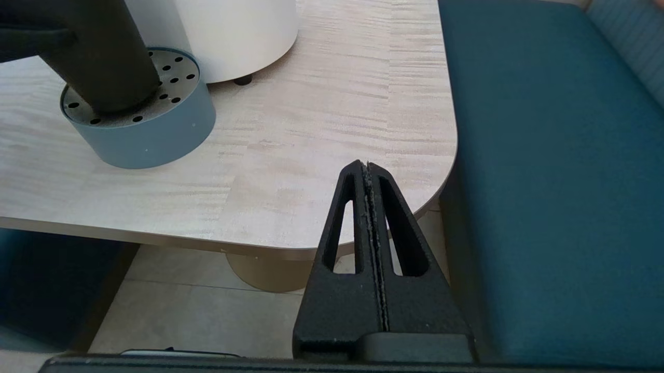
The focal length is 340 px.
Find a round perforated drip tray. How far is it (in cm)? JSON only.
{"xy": [156, 130], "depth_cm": 28.1}
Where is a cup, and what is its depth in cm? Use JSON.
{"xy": [99, 62], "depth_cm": 24.1}
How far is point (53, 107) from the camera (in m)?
0.360
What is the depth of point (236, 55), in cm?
34.5
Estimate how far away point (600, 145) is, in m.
0.736
